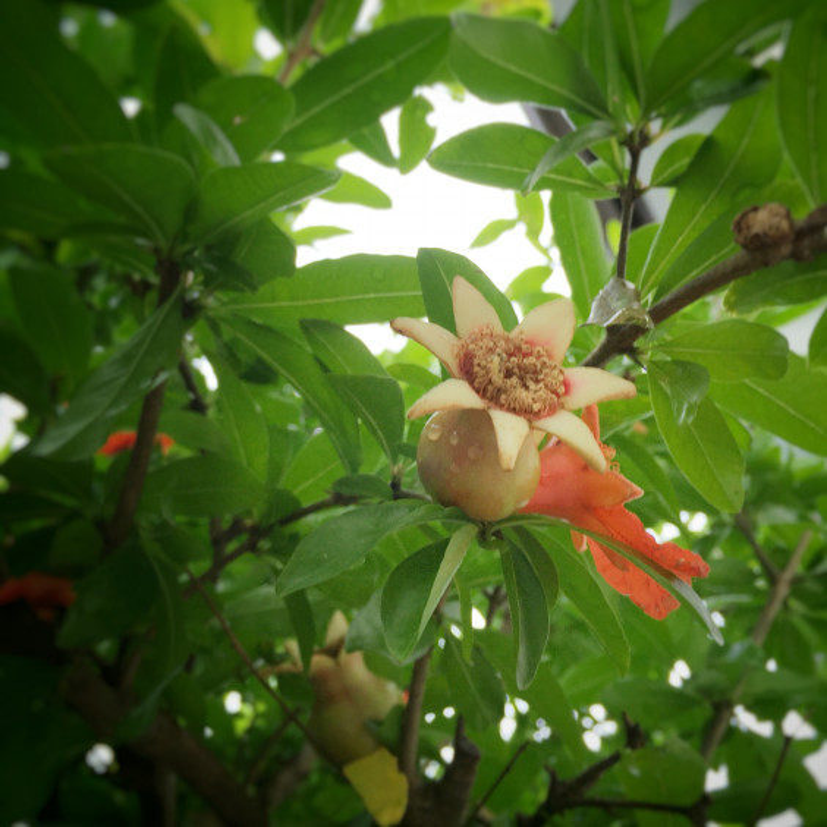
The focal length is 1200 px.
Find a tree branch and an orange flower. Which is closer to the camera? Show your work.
Tree branch: pixel (757, 640), depth ~ 44.2 cm
Orange flower: pixel (610, 521), depth ~ 27.7 cm
Comparison: 27.7 < 44.2
Answer: orange flower
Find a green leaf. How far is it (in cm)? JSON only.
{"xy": [717, 182], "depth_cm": 29.4}
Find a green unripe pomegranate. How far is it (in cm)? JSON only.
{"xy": [474, 465], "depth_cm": 26.8}
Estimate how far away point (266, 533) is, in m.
0.344
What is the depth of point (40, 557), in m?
0.376
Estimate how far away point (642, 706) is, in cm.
42.2
